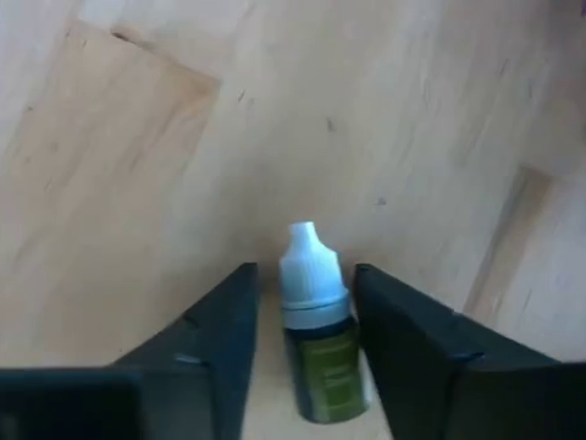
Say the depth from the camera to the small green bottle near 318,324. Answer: 8.9 cm
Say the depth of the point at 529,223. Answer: 11.6 cm
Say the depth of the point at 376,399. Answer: 11.1 cm
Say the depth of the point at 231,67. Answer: 10.6 cm
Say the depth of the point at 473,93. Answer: 11.4 cm
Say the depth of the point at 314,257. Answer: 9.1 cm
